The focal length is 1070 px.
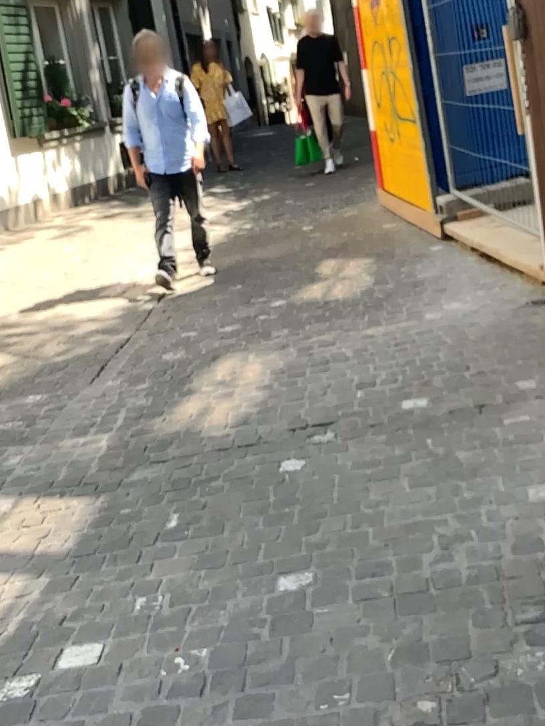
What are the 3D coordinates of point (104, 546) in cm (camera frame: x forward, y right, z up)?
(336, -52, -57)

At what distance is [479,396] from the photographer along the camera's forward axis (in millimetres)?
3980

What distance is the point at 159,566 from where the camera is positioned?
3132mm

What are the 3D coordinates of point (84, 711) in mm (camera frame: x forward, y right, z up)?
(2455, -428, -796)

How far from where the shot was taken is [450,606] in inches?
101

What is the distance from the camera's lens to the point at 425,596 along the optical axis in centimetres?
265

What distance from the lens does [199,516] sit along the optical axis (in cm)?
344

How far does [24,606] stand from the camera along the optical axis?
3051mm

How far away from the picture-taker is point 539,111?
15.0 feet

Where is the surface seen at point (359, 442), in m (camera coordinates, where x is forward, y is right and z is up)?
(3.78, 0.31, -0.28)

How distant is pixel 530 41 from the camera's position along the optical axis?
176 inches

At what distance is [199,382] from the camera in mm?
4923
